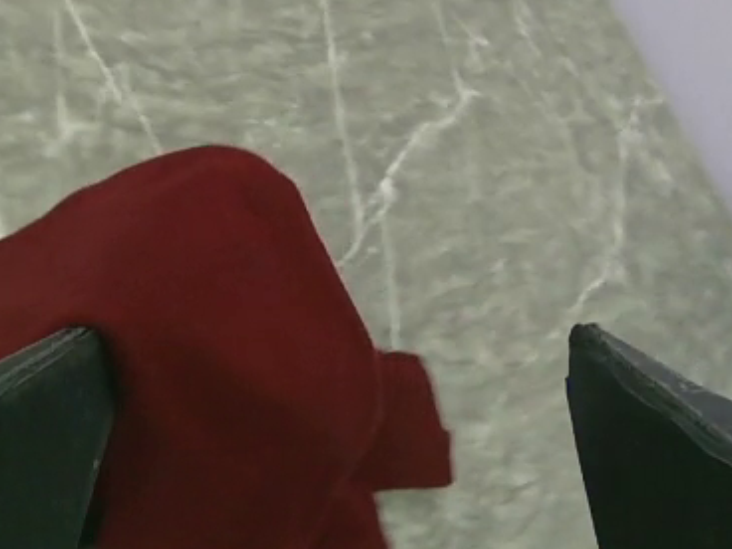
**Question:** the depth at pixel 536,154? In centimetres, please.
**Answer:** 65.9 cm.

